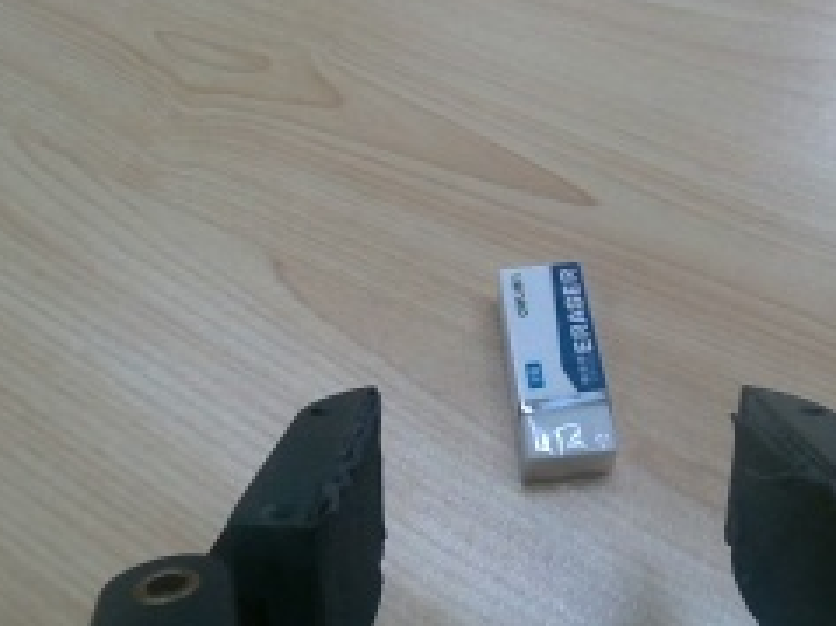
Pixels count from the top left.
In the real world, how wide is the small white eraser at (557, 375) in centimetres? Number only.
Answer:
1.7
Give the depth of the small white eraser at (557, 375) relative to the camera. [centimetres] Number only.
Answer:
14.6
